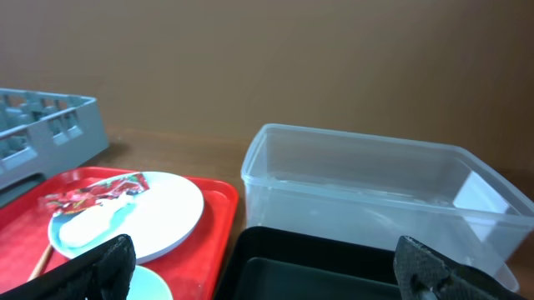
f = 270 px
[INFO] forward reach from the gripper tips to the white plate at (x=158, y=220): 221mm
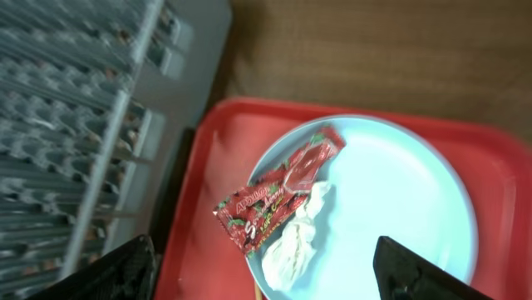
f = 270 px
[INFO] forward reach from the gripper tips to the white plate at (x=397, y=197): 123mm
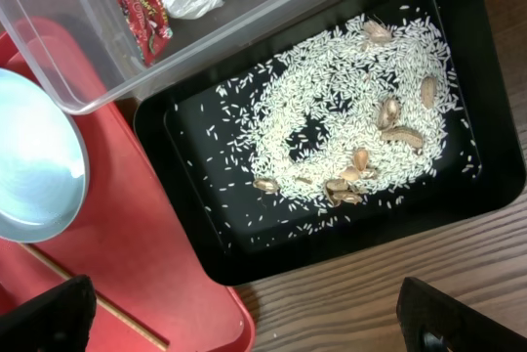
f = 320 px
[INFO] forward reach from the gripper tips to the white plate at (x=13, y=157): 246mm
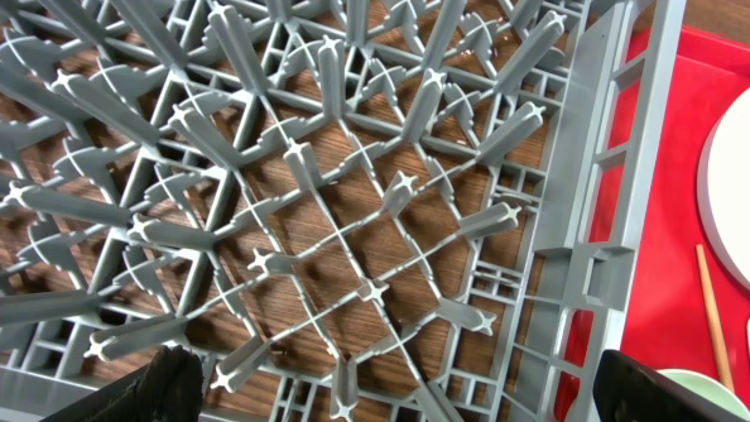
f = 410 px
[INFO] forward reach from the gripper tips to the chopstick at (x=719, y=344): 155mm
